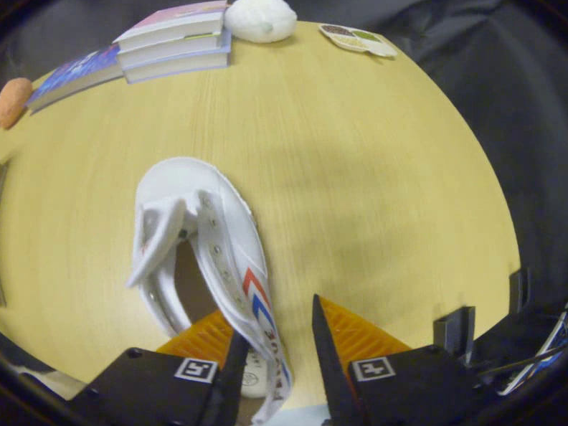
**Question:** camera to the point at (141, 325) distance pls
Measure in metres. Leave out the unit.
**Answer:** 0.157

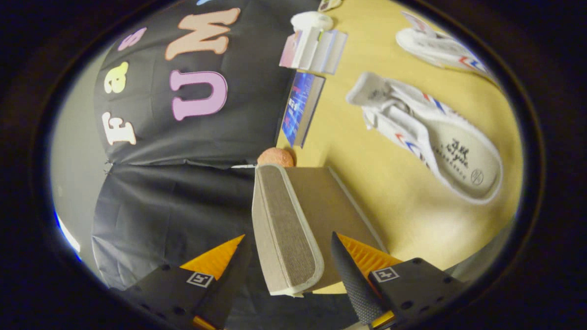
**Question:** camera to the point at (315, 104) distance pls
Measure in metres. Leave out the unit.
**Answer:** 0.447

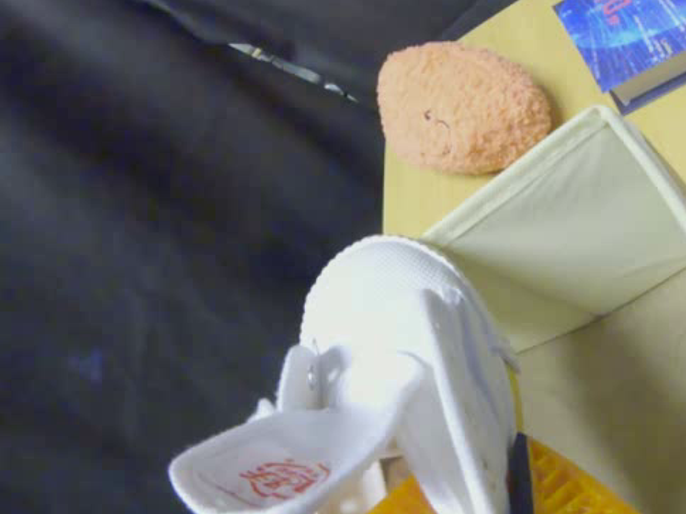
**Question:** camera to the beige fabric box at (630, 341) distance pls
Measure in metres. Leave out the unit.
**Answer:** 0.240

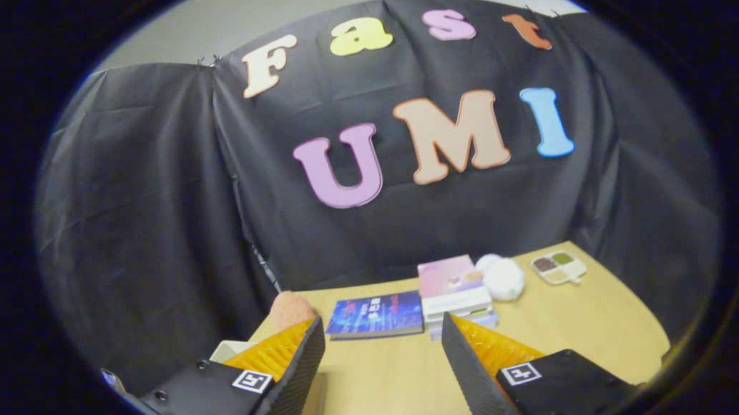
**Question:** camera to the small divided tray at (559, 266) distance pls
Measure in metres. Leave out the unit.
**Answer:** 0.556

